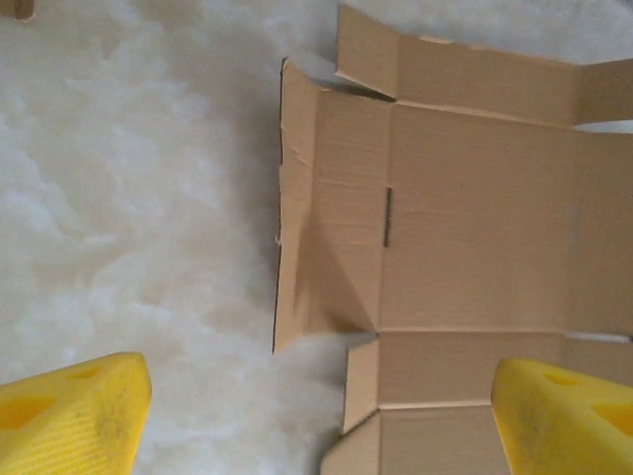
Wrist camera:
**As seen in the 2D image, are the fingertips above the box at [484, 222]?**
no

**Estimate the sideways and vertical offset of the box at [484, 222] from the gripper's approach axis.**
11.6 cm right, 5.5 cm down

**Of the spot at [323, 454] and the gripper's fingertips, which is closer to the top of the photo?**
the gripper's fingertips

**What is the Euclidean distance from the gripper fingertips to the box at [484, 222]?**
23.5 cm

